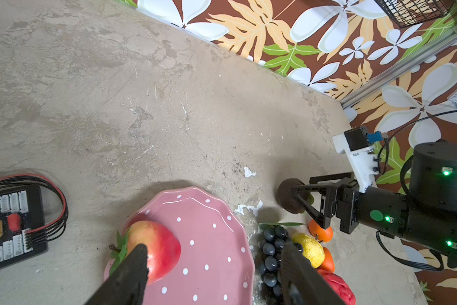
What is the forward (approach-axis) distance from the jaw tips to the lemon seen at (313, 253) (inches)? Still 6.3 in.
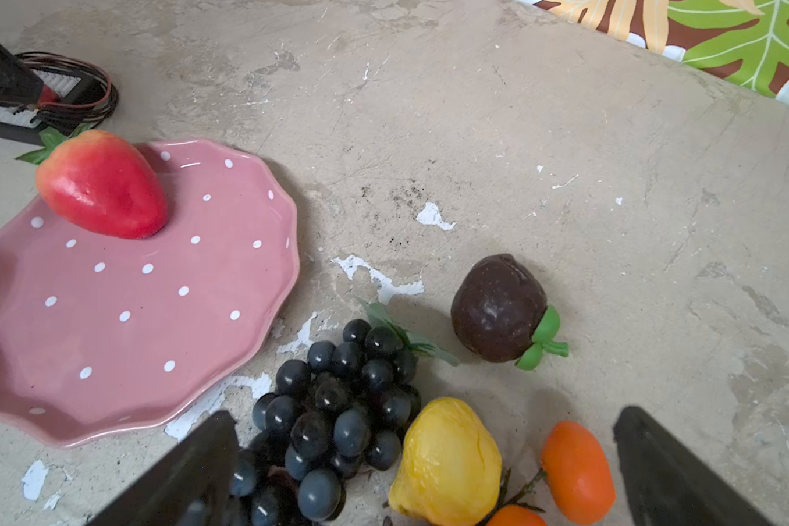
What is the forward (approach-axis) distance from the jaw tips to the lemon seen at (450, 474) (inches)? Still 1.9 in.
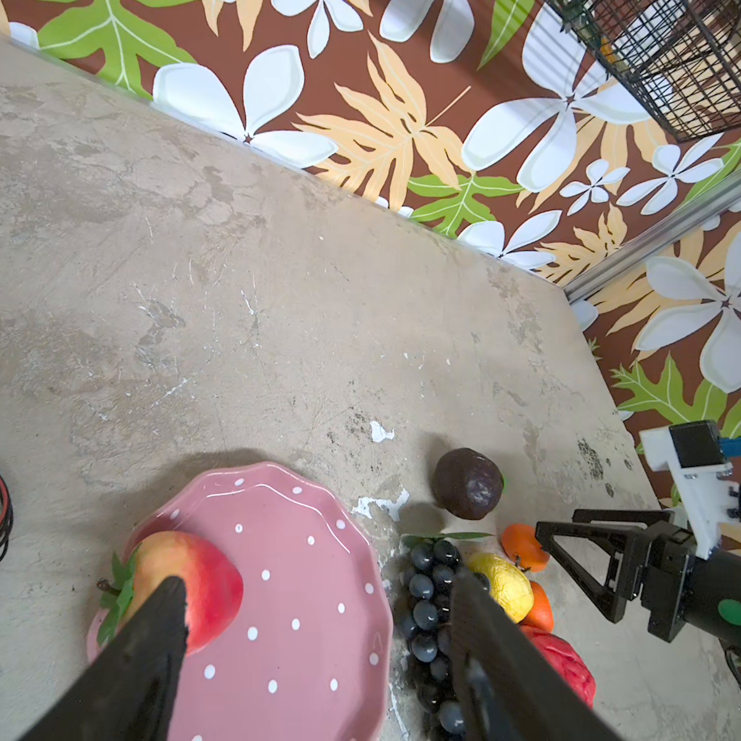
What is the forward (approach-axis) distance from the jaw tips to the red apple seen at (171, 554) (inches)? Still 3.5 in.
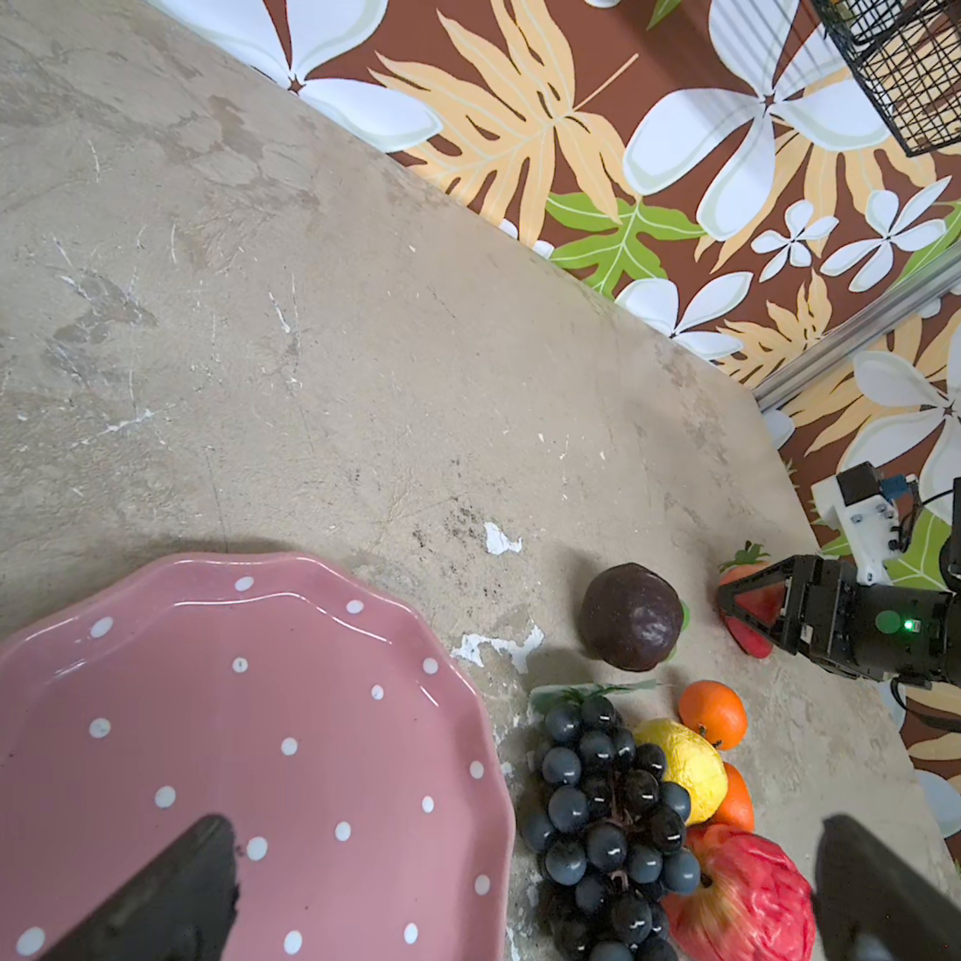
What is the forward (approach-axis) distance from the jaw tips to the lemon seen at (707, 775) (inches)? Still 6.4 in.
